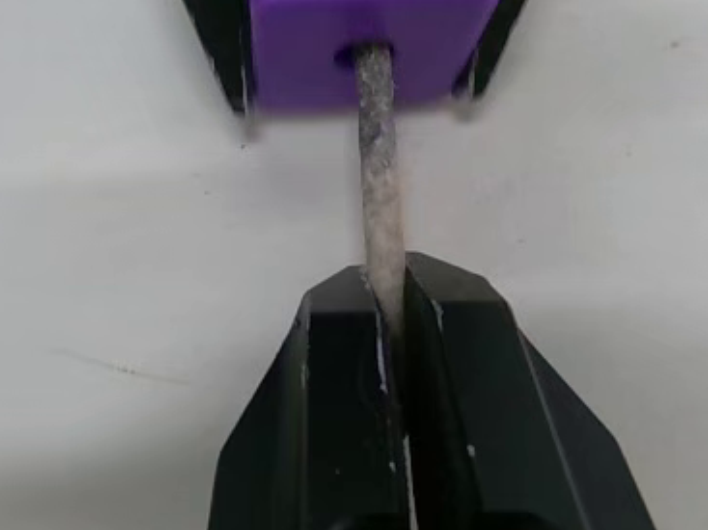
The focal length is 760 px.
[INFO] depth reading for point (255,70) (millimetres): 99
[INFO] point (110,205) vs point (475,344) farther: point (110,205)
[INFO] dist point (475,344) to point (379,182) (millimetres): 28
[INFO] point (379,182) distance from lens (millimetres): 93
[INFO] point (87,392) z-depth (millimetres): 100
